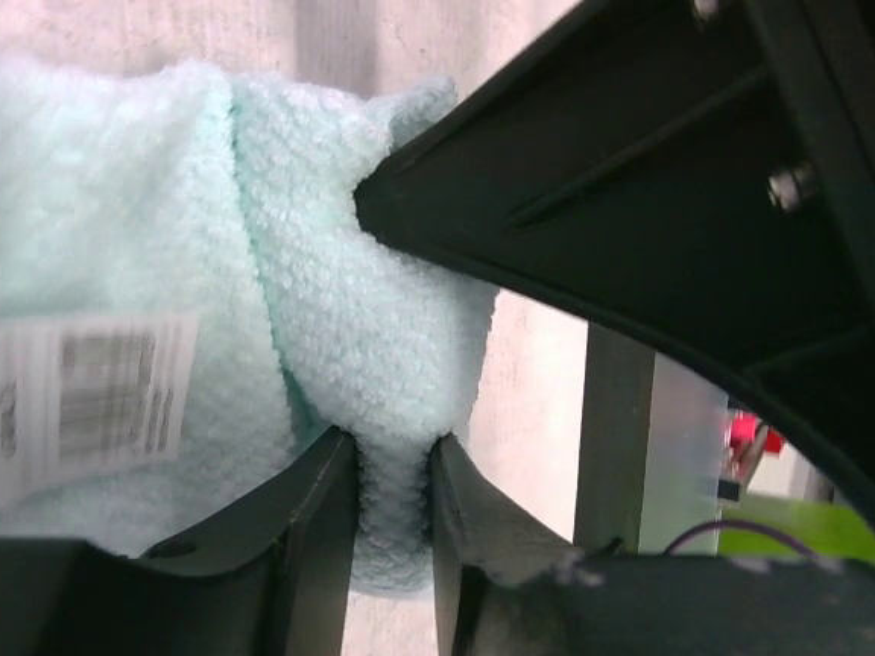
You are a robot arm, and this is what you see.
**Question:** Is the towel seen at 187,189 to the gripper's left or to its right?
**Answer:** left

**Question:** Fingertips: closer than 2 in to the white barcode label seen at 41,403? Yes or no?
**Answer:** no

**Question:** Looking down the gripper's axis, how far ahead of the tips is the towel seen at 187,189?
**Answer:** ~2.1 cm

